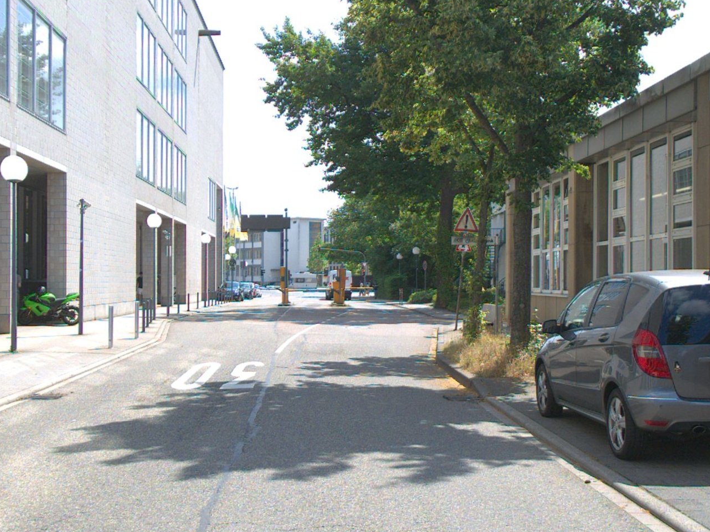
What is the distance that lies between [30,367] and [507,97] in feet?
30.2

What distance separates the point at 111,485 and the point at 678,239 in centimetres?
1374

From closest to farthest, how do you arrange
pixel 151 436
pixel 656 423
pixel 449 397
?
pixel 656 423 < pixel 151 436 < pixel 449 397

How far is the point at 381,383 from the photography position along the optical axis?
13851 millimetres

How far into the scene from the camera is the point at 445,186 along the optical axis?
157 ft

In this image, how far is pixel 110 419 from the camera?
10020 mm

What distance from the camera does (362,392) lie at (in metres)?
12.7

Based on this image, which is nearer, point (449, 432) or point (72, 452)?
point (72, 452)

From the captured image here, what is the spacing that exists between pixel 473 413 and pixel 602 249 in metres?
12.7

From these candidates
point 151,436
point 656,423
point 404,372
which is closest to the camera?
point 656,423

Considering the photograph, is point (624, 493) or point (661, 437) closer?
point (624, 493)

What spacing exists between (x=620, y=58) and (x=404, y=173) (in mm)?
30238

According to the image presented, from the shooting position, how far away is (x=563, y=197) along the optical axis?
2536 cm

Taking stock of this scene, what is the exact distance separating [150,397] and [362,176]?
1227 inches

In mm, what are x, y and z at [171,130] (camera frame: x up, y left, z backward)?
(7195, 10238, -49911)

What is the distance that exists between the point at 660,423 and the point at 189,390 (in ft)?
23.6

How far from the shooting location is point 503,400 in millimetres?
11787

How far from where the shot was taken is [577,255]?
73.5 ft

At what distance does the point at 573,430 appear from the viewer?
934 centimetres

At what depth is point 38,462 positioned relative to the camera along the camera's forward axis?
7617 mm

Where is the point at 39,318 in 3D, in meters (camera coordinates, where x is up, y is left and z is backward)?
(-1.59, 10.00, -28.17)

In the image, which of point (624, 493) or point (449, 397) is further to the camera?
point (449, 397)

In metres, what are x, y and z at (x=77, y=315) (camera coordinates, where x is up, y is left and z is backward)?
(-1.51, 8.91, -28.58)
